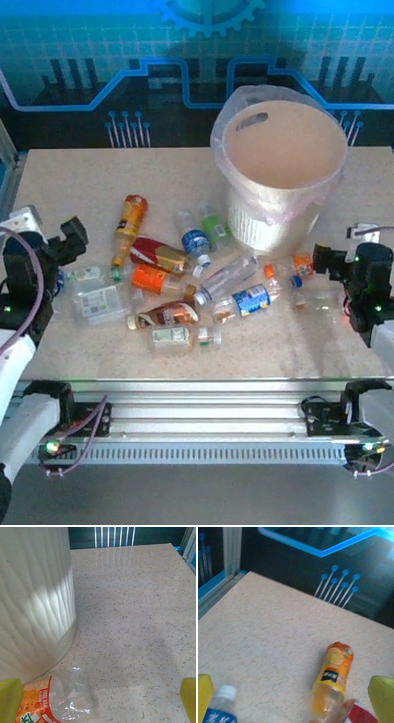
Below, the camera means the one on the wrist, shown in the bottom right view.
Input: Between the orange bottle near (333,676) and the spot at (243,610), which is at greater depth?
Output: The spot at (243,610)
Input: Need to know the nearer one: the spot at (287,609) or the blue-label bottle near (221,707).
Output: The blue-label bottle near (221,707)
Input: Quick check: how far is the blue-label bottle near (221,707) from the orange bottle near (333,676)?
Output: 8.0 in
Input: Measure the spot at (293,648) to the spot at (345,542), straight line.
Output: 13.0 in
